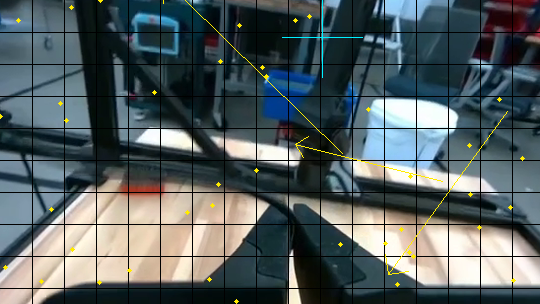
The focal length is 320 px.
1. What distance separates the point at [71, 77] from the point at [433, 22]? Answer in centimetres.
approx 334 cm
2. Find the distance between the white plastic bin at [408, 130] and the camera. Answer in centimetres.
Close to 155 cm.
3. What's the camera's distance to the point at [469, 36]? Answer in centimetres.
Depth: 249 cm.
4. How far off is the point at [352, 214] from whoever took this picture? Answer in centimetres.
The depth is 53 cm.
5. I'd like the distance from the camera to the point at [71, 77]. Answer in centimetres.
Close to 307 cm.
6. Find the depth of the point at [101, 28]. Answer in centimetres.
I'd estimate 44 cm.
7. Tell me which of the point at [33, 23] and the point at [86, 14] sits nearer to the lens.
That would be the point at [86, 14].
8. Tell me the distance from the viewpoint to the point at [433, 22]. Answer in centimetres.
Maybe 269 cm.
